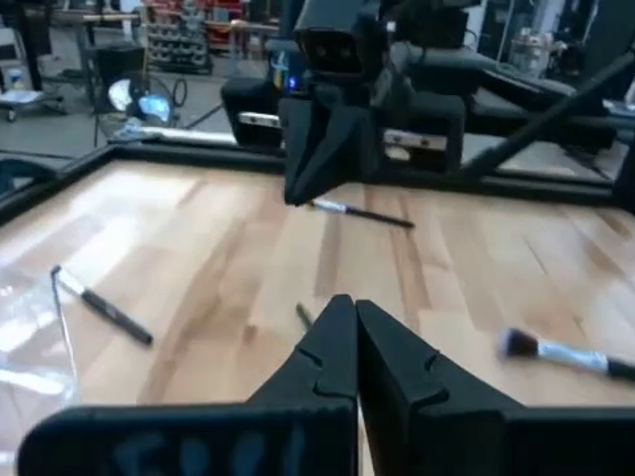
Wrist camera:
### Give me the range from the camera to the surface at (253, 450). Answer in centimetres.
3.7 centimetres

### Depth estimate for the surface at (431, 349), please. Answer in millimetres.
76 millimetres

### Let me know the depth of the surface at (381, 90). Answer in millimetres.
307 millimetres

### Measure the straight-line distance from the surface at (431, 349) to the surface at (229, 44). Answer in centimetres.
563.3 centimetres

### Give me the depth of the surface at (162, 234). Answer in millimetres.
429 millimetres

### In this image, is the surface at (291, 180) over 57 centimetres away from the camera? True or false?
false

